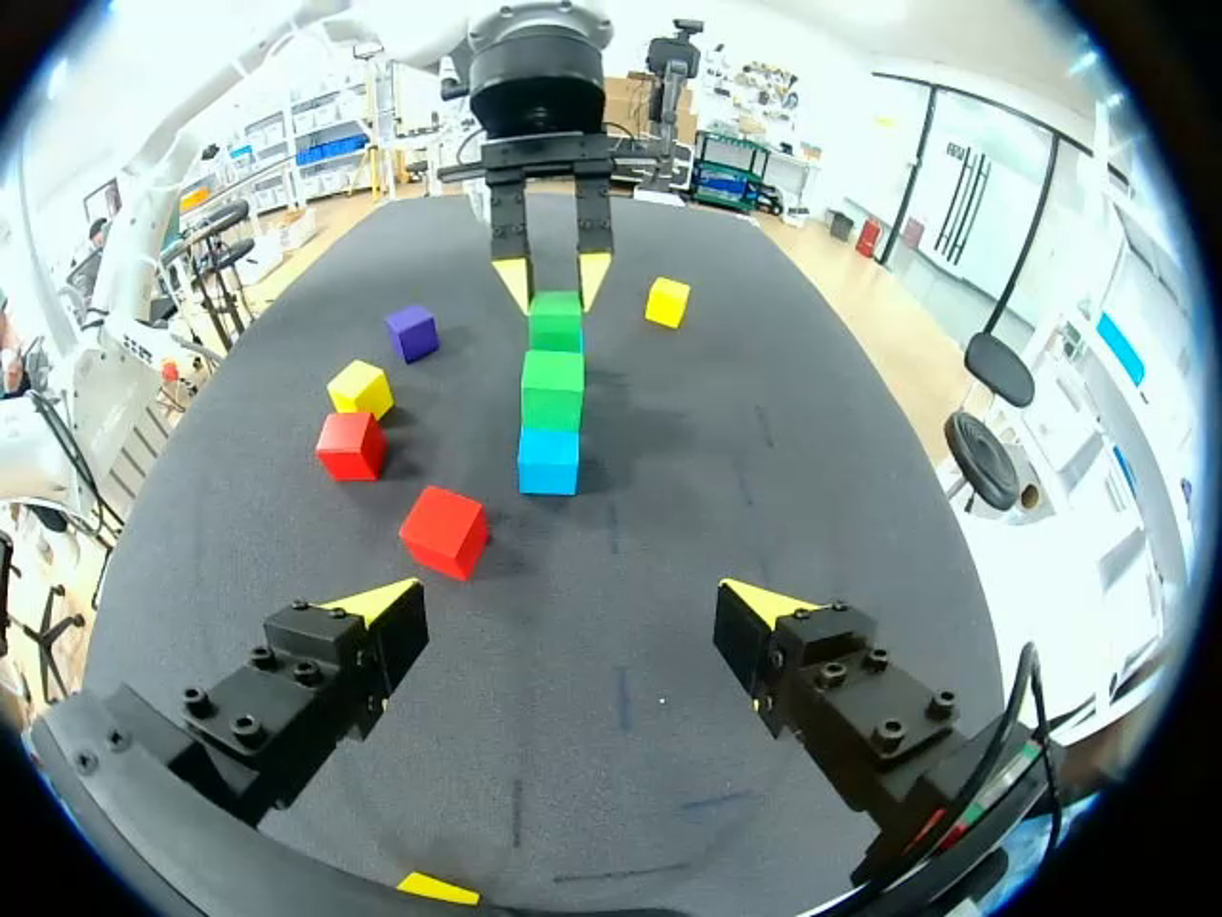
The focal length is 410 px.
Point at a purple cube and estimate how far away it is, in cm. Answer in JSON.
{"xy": [413, 329], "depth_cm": 26.8}
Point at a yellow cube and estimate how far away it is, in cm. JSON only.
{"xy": [358, 390], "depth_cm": 21.8}
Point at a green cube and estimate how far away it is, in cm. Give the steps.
Location: (554, 377)
Edge pixels: (552, 352), (552, 428)
Size in the image = 428 - 352 = 76 px
Actual size ~ 3.9 cm
Depth = focal length * actual size / size in the image = 410 * 3.9 / 76 = 21.0 cm
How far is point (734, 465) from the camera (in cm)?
24.3
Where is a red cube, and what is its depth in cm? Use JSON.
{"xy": [350, 447], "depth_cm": 19.1}
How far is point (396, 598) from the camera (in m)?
0.084
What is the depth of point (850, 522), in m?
0.219
